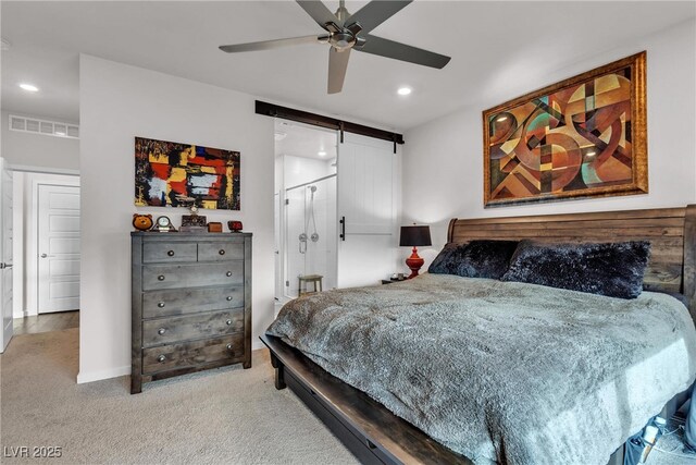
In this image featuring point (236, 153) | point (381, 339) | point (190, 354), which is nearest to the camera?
point (381, 339)

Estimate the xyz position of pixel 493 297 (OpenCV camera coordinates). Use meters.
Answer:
(0.95, 0.43, 2.18)

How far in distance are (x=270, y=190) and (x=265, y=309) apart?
49.7 inches

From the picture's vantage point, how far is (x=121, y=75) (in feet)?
9.22

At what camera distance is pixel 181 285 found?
264 centimetres

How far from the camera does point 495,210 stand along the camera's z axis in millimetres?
3482

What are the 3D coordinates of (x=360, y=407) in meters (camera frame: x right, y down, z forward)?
(0.06, 0.79, 1.49)

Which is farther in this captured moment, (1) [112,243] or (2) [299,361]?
(1) [112,243]

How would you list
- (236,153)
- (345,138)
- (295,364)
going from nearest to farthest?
1. (295,364)
2. (236,153)
3. (345,138)

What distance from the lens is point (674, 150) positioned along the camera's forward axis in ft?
7.59

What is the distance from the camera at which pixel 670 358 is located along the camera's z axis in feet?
5.37

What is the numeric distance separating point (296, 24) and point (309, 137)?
2.48 meters

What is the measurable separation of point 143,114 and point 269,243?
1605 mm

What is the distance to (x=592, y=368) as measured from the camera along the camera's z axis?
118 cm

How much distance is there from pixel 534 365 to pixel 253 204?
289 cm

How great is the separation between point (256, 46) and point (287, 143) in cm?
315

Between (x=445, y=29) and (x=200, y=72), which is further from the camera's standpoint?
(x=200, y=72)

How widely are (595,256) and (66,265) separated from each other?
6.56 m

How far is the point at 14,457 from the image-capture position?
1.72m

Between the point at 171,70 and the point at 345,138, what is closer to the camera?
the point at 171,70

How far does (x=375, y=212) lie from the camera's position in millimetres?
4465

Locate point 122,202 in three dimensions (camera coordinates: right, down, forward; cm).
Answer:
(-191, -26, 281)

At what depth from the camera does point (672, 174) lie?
91.7 inches
